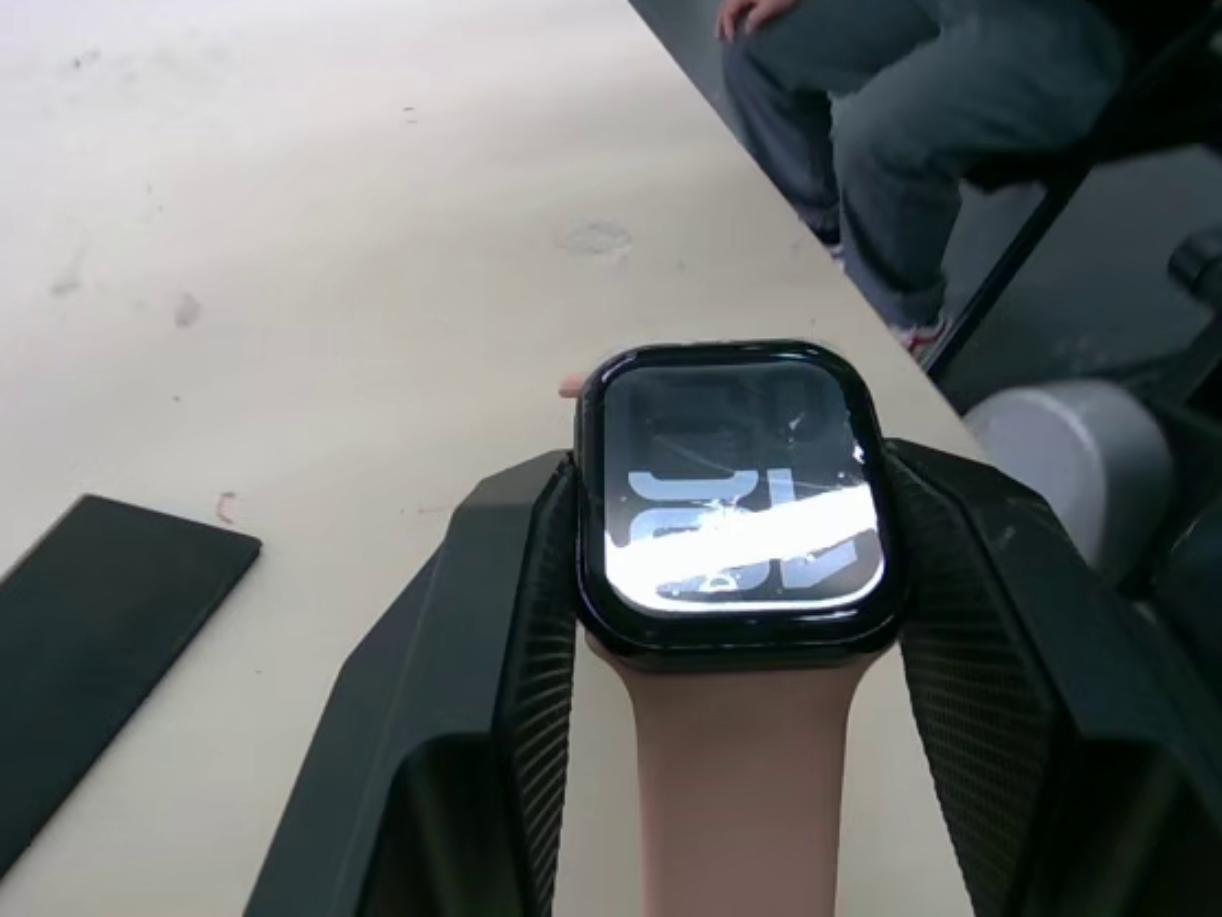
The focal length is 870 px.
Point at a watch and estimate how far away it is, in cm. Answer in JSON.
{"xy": [739, 564], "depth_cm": 8.7}
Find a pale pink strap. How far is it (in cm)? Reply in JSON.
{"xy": [739, 750], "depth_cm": 8.8}
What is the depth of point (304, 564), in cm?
21.6
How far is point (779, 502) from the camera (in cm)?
9.1
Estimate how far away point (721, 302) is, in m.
0.28
